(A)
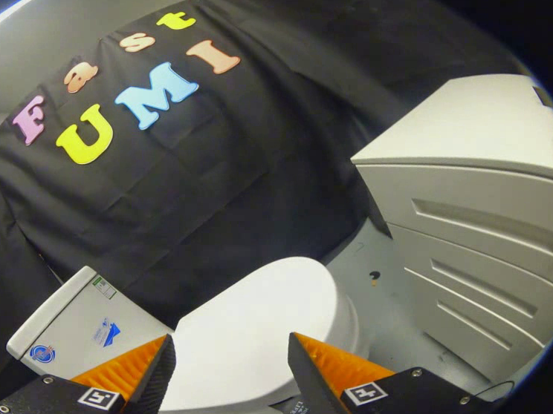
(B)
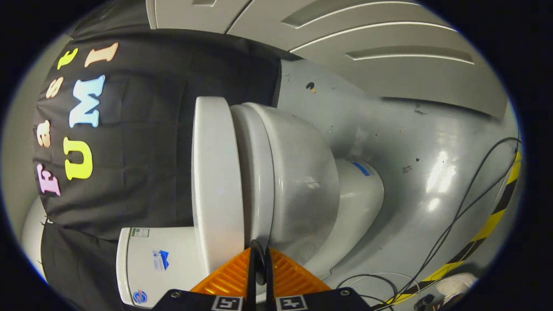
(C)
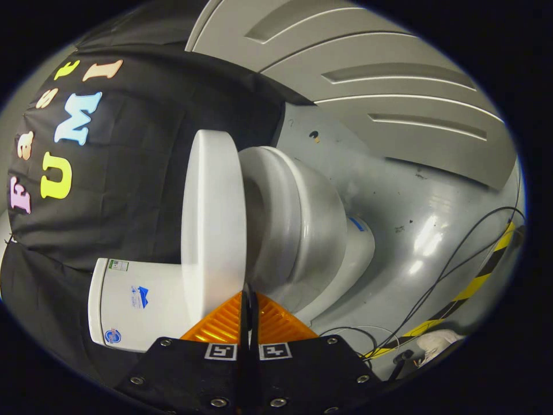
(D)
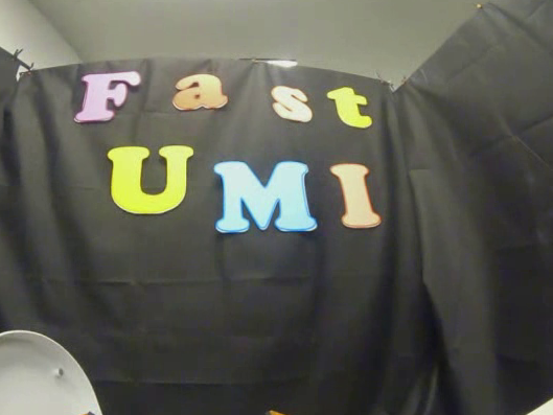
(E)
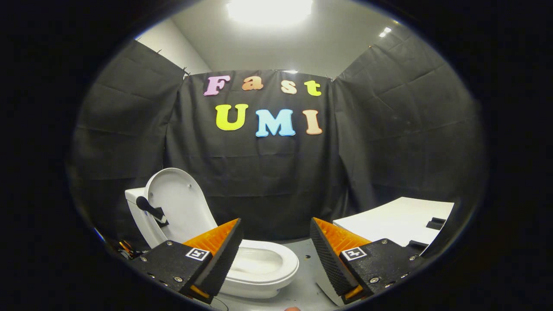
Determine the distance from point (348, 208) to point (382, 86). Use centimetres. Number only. 122.0
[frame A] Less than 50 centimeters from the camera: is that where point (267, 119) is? No
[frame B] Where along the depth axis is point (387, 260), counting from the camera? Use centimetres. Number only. 30.0
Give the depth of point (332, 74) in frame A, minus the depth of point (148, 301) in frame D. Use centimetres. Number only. -21.4
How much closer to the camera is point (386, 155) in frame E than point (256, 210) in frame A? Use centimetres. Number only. 32.6
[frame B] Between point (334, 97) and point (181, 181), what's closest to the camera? point (334, 97)
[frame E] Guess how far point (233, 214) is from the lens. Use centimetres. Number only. 113.7
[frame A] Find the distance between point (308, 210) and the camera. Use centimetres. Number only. 119.1
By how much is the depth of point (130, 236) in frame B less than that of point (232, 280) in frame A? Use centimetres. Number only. 74.9
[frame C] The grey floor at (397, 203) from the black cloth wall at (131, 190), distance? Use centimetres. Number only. 120.3
